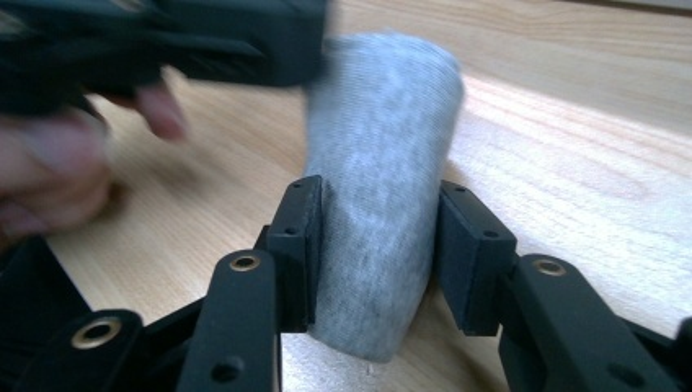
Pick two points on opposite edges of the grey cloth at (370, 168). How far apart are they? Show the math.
Actual size ~ 7.4 cm
Endpoints: (337, 349), (395, 32)
Size in the image = sqrt((395 - 337)**2 + (349 - 32)**2) = 322 px
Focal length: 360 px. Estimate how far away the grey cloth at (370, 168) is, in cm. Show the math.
Depth = focal length * actual size / size in the image = 360 * 7.4 / 322 = 8.3 cm
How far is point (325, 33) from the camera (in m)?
0.09
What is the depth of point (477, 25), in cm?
14.5
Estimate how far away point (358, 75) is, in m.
0.08
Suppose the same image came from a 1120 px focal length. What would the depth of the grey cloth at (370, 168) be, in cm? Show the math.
Depth = focal length * actual size / size in the image = 1120 * 7.4 / 322 = 25.7 cm
